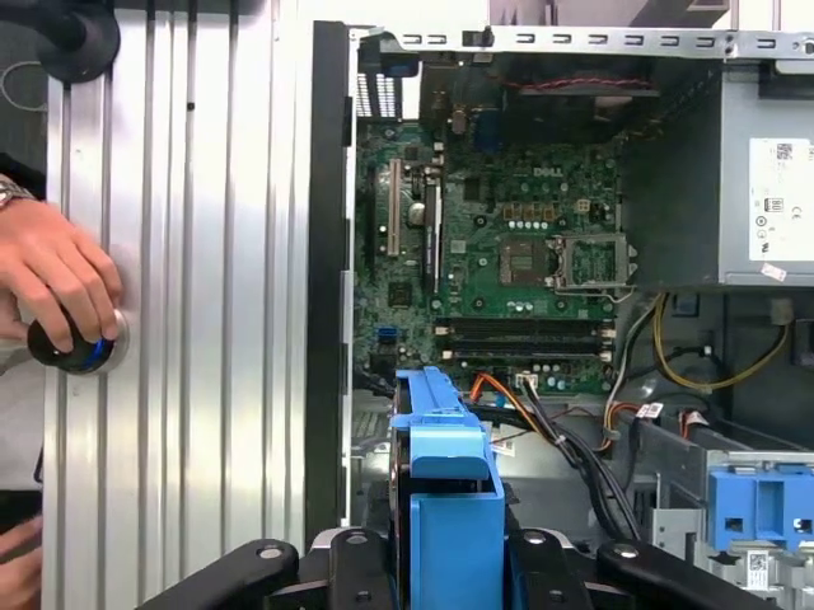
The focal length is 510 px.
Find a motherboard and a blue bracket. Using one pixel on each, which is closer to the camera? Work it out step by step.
Motherboard: at (492, 253), depth ≈ 46.0 cm
Blue bracket: at (767, 505), depth ≈ 31.0 cm
Compare the depths: 31.0 < 46.0
Closer: blue bracket
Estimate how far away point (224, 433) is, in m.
0.483
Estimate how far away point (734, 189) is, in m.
0.318
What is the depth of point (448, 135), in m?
0.459
